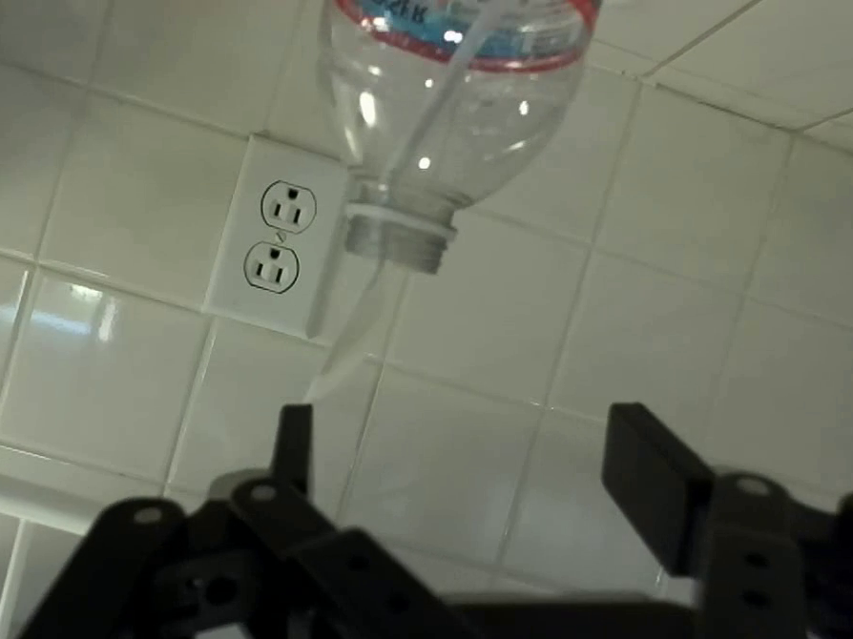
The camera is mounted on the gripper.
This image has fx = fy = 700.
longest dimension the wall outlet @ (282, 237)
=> 111mm
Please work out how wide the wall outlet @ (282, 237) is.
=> 70mm
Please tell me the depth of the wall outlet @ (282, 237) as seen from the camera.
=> 433mm
